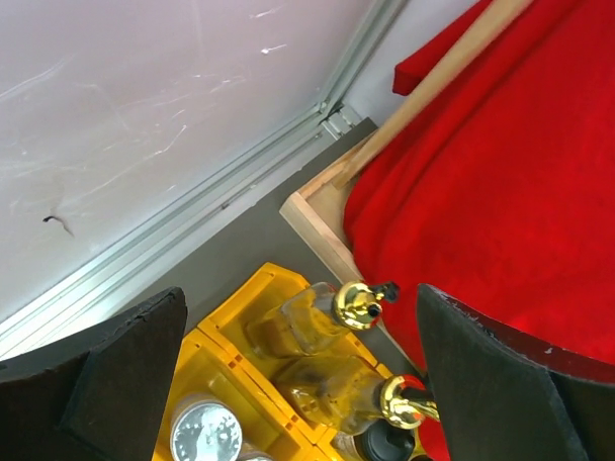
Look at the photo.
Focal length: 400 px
the red garment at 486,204 distance from viewpoint: 345 mm
lateral correction for the red garment: Right
the bottle at 301,328 left/right from fingers: 3 mm right
the bottle at 301,328 distance to camera: 333 mm
the silver-lidded canister at 206,430 approach depth from the gripper tips: 9 mm
